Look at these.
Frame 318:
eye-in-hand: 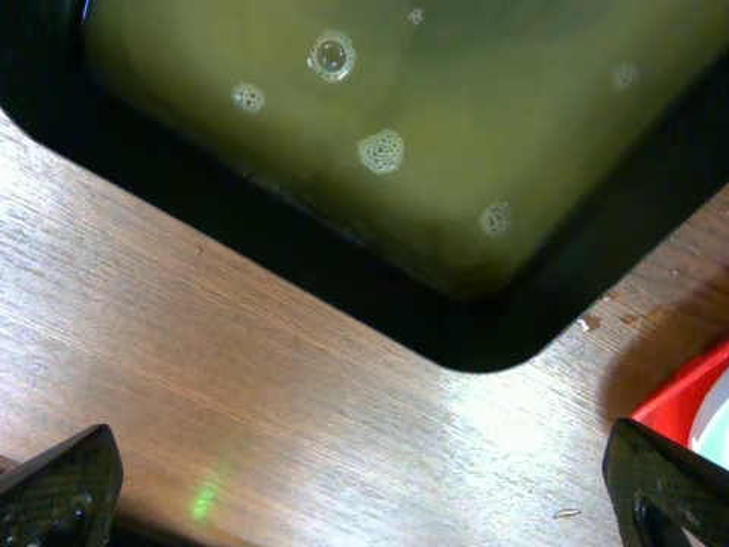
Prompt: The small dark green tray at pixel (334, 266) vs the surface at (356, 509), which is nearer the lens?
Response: The small dark green tray at pixel (334, 266)

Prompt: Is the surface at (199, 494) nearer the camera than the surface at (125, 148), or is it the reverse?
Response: The surface at (125, 148)

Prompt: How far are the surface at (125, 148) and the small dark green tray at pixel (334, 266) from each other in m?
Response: 0.079m

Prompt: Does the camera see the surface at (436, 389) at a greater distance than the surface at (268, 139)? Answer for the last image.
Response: Yes

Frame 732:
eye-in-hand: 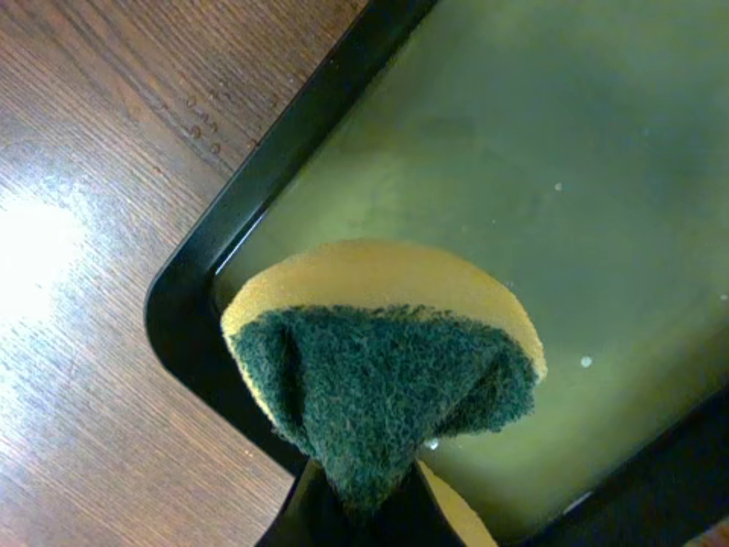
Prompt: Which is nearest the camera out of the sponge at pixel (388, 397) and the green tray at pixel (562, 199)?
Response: The sponge

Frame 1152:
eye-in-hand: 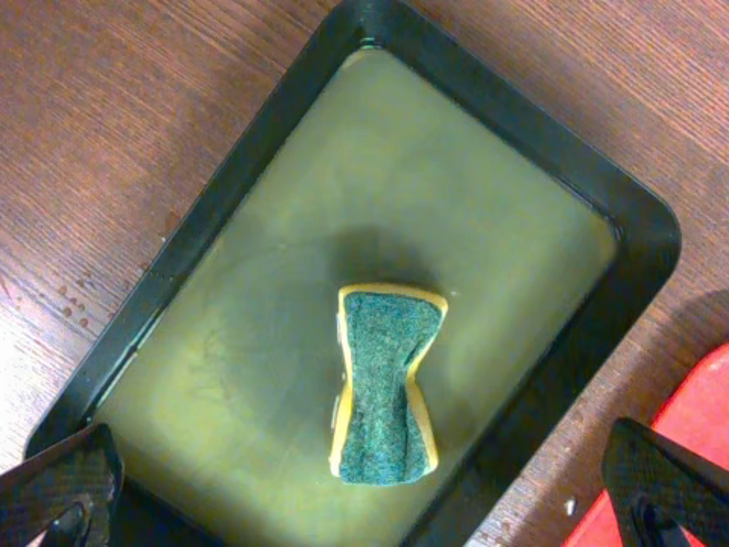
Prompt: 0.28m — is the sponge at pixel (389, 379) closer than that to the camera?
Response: Yes

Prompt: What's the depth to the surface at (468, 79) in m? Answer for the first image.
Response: 0.156m

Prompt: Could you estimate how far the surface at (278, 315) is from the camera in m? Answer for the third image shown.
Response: 0.253m

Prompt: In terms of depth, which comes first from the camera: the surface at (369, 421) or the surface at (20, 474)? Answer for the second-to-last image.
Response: The surface at (369, 421)

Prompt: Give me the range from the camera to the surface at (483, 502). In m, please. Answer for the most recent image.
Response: 0.227m

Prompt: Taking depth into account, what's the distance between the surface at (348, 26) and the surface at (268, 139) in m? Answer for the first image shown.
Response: 0.046m

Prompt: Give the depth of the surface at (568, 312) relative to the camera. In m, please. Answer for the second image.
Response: 0.185m

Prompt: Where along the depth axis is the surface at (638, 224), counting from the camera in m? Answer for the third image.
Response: 0.229m

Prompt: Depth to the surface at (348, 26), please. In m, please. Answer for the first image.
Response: 0.153m

